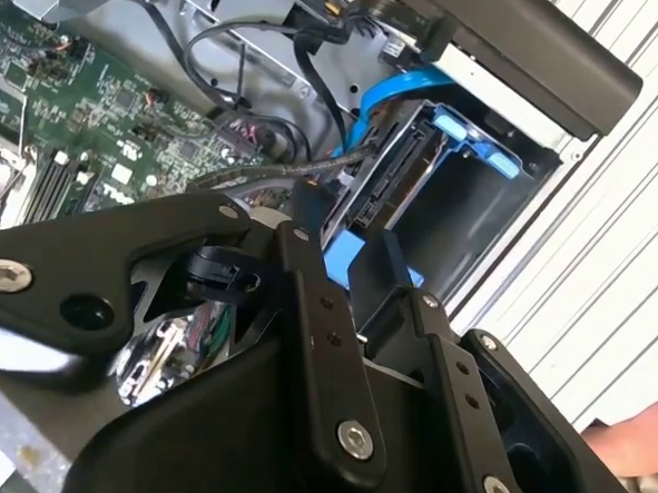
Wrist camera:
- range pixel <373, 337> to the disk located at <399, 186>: 0.109 m
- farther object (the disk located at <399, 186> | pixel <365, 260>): the disk located at <399, 186>
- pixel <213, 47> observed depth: 0.330 m
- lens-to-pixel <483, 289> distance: 0.398 m
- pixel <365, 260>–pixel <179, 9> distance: 0.264 m
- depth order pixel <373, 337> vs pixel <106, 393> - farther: pixel <373, 337>
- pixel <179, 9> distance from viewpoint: 0.315 m
